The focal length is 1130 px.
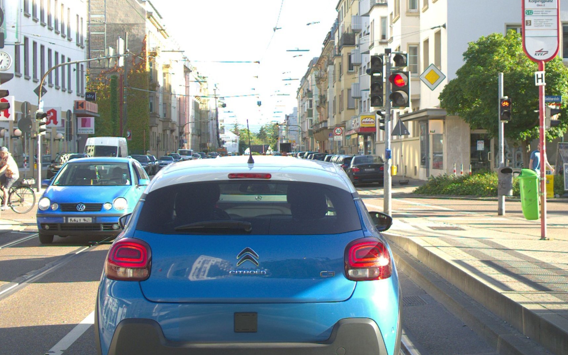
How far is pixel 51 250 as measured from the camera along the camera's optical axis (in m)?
17.8

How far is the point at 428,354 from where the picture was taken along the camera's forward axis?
8620 millimetres

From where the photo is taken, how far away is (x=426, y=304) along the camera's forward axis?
37.4ft

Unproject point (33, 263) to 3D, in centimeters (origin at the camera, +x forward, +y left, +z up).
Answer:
(1571, 347, -118)

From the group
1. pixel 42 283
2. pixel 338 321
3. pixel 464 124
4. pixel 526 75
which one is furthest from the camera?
pixel 464 124

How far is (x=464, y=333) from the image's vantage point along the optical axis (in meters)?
9.59

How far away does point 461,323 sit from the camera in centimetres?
1013

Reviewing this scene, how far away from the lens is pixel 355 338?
5.86 m

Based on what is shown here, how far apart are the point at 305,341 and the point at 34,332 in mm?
4490

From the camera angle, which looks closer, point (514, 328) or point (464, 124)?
point (514, 328)

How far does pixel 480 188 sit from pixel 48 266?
1055 inches

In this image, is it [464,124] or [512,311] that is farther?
[464,124]

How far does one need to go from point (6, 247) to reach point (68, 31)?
161 ft

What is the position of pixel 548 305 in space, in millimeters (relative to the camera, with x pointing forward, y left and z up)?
(8846, -2060, -994)

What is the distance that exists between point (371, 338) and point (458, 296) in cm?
528

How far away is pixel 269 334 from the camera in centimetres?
583

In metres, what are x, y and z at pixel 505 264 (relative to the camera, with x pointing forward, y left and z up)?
(12.07, -2.36, -0.92)

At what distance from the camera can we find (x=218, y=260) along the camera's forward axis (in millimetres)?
5927

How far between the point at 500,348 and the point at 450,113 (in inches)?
1573

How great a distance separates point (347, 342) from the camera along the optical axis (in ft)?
19.2

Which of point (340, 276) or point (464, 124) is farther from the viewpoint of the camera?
point (464, 124)

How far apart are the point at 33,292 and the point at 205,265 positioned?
6.97m

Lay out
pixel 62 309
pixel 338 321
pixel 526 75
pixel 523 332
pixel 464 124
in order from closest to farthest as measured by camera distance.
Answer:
pixel 338 321 → pixel 523 332 → pixel 62 309 → pixel 526 75 → pixel 464 124
